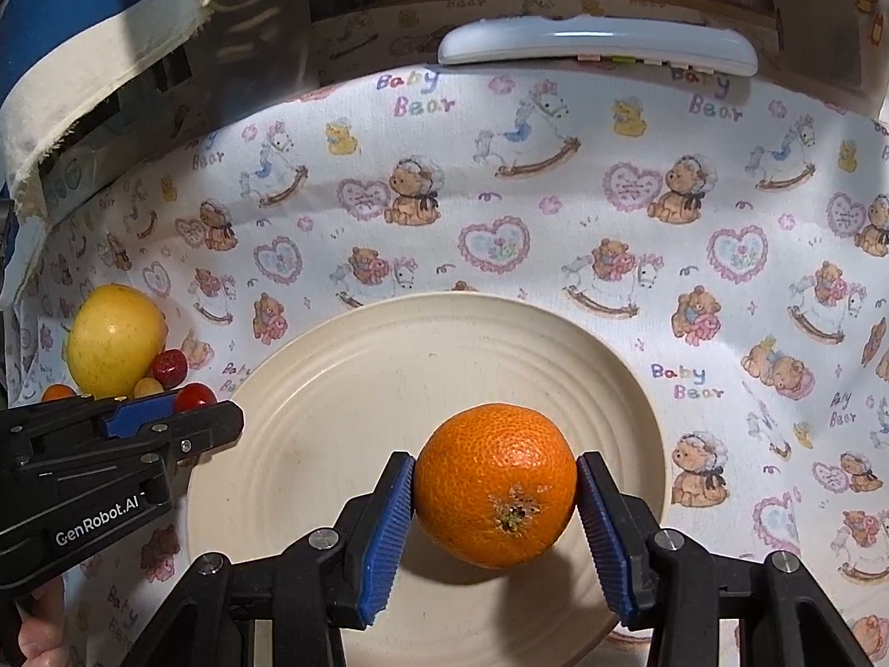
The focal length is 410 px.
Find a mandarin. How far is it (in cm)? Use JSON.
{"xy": [494, 481], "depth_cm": 9.9}
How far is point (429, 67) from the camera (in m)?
0.148
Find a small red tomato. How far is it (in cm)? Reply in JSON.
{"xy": [171, 365], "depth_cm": 21.0}
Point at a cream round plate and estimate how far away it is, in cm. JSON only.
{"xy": [464, 639], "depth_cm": 10.8}
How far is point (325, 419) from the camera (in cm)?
18.2
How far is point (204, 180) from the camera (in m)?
0.173
